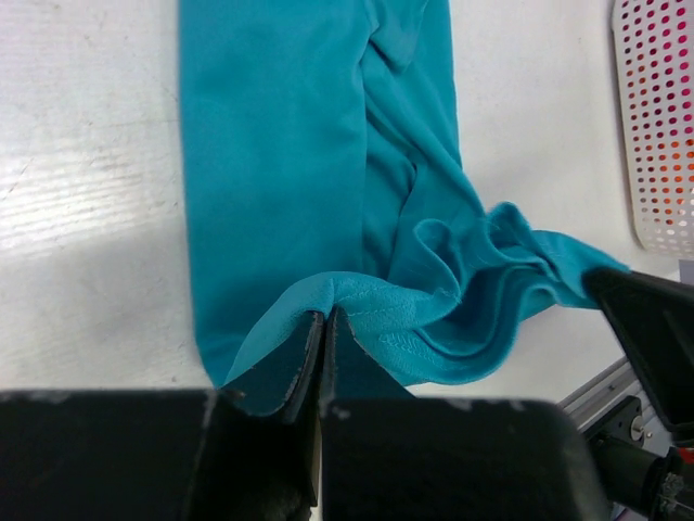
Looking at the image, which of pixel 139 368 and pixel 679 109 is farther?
pixel 679 109

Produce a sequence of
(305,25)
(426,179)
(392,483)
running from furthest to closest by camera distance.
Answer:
1. (426,179)
2. (305,25)
3. (392,483)

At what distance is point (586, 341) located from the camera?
17.87 inches

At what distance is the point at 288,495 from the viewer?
2.56 inches

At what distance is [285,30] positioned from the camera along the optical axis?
0.251m

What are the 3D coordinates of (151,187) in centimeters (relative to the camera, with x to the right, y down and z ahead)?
(-10.5, -4.2, 23.0)

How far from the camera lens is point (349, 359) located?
0.309ft

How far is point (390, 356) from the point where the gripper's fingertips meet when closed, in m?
0.036

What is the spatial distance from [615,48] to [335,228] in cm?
38.6

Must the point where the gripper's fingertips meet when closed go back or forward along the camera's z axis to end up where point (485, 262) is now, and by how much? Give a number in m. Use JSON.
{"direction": "forward", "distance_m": 0.056}

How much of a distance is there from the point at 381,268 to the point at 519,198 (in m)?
0.172

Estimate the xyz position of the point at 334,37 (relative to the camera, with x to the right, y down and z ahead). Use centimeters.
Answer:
(-0.6, -14.1, 26.3)

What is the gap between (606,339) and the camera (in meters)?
0.474

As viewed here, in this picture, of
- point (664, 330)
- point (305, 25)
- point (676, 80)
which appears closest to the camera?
point (664, 330)

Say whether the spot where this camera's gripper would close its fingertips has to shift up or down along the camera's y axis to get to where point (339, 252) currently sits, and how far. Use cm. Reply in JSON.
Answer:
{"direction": "up", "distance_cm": 2.6}

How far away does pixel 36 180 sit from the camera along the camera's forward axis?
204mm

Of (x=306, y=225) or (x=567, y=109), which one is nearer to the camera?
(x=306, y=225)

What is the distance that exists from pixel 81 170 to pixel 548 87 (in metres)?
0.391

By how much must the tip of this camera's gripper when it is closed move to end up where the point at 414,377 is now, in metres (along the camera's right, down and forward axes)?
(0.033, 0.028, 0.024)

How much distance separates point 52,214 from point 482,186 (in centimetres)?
30.5

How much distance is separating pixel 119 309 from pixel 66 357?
0.033m

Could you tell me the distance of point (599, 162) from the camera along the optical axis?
44.5cm

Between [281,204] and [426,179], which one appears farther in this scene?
[426,179]

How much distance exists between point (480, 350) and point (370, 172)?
0.153 meters

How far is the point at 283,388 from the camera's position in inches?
3.06

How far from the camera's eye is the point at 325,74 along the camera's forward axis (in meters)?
0.263

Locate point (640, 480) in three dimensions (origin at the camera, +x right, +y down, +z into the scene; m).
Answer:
(0.284, 0.206, 0.405)
